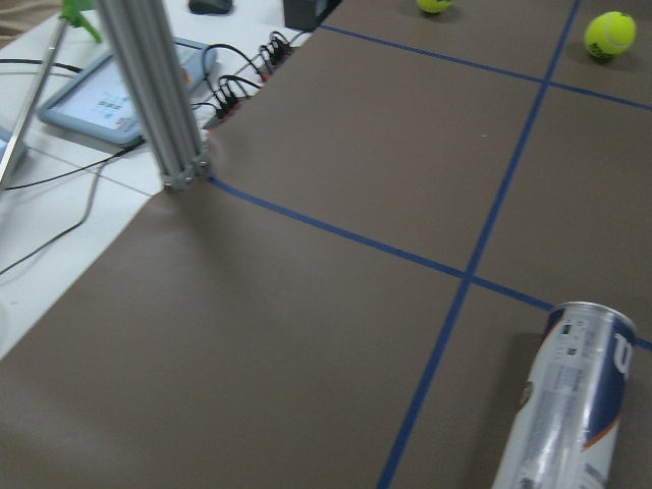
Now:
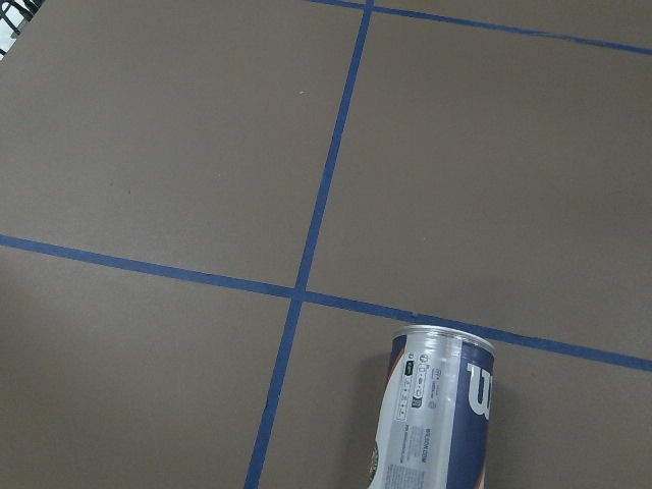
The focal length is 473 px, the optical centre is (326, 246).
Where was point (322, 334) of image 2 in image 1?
[484, 308]
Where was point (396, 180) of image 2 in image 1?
[557, 211]
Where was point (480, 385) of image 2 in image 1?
[624, 352]
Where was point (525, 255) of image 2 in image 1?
out of view
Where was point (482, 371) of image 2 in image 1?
[626, 342]
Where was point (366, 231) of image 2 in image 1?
[527, 243]
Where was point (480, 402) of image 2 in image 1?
[623, 364]
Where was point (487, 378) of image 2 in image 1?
[630, 349]
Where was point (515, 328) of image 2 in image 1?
[650, 340]
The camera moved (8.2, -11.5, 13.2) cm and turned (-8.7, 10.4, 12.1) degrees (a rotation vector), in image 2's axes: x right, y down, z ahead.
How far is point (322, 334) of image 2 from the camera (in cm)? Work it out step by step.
Same point in image 1: (484, 308)
Lens distortion: small
Without the rotation = (484, 308) rotated by (8.7, -10.4, -12.1) degrees = (395, 211)
Disparity in y = 211 - 334 = -123 px
Pixels from centre = 211 - 246 = -35 px
Depth = (focal length · move down - pixels from centre · move ahead) / disparity = (473 · (-11.5) - (-35) · 13.2) / (-123) = (-5439.5 - (-462)) / (-123) = -4977.5 / (-123) = 40.5 cm
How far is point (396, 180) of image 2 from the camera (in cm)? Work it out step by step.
Same point in image 1: (557, 211)
Lens distortion: small
Without the rotation = (557, 211) rotated by (8.7, -10.4, -12.1) degrees = (445, 105)
Disparity in y = 105 - 180 = -75 px
Pixels from centre = 105 - 246 = -141 px
Depth = (focal length · move down - pixels from centre · move ahead) / disparity = (473 · (-11.5) - (-141) · 13.2) / (-75) = (-5439.5 - (-1861.2)) / (-75) = -3578.3 / (-75) = 47.7 cm
